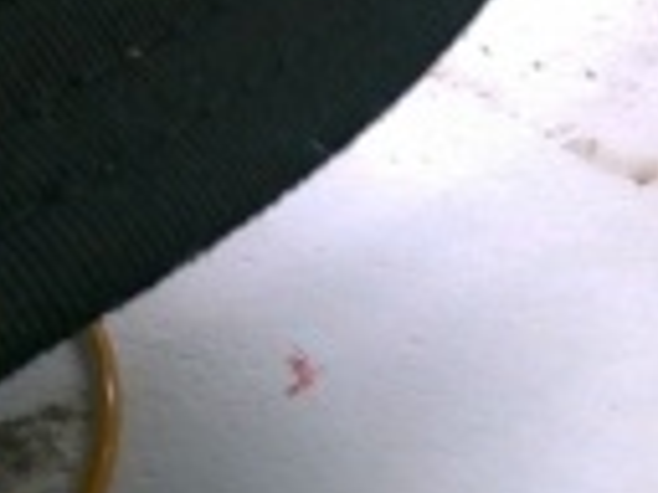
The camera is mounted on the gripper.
1. how about the spot at pixel (x=357, y=459), is it farther than 0.1 m from the camera
Yes or no?
Yes
2. What's the z-distance of the spot at pixel (x=336, y=439) from the camera?
0.205 m
3. How far is the spot at pixel (x=326, y=295) located from the spot at pixel (x=424, y=459)?
0.050 m
